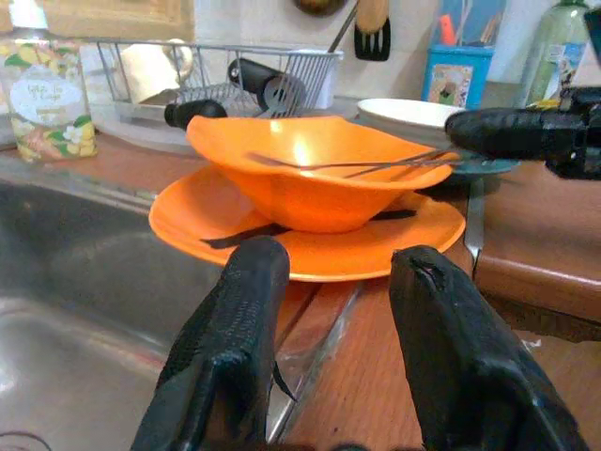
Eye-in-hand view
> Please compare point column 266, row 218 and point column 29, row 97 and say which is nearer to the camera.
Point column 266, row 218 is nearer the lens.
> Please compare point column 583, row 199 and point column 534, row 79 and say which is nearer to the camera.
Point column 583, row 199 is nearer the lens.
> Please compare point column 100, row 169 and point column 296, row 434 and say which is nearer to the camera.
Point column 296, row 434 is nearer the lens.
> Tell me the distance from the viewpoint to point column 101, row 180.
Approximately 0.359 m.
